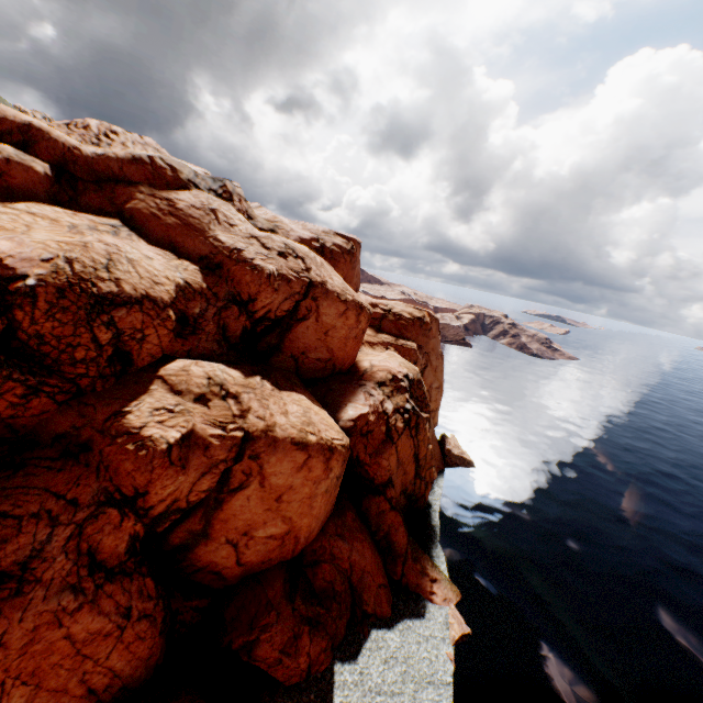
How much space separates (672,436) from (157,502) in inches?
4065

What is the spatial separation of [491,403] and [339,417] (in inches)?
2277

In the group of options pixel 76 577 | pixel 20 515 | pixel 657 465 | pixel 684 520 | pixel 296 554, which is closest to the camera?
pixel 20 515

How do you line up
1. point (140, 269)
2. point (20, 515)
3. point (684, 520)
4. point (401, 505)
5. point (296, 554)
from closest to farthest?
point (20, 515), point (140, 269), point (296, 554), point (401, 505), point (684, 520)

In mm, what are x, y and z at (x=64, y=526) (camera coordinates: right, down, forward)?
(-13471, 8216, 16484)

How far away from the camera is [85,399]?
61.8ft

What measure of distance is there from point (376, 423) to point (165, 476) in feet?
58.6

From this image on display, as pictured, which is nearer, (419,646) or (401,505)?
(419,646)

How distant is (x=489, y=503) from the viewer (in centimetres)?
4403

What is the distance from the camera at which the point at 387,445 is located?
32.0 m

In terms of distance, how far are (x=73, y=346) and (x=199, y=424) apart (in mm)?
7439

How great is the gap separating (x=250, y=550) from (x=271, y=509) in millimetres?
3093

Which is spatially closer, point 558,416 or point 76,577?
point 76,577

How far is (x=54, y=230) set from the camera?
2158 cm

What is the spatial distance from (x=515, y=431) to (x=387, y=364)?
137 ft

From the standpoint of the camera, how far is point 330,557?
25.7 metres

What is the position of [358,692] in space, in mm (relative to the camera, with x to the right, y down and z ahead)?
(438, 20938, 21578)

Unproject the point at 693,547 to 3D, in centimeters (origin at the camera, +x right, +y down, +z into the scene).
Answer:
(4219, 2418, 4334)

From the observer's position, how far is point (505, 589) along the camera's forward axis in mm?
32500

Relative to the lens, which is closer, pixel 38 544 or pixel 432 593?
pixel 38 544

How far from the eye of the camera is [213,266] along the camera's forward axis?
28281 mm

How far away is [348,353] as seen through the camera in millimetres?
36531

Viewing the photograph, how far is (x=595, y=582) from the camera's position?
3525 centimetres
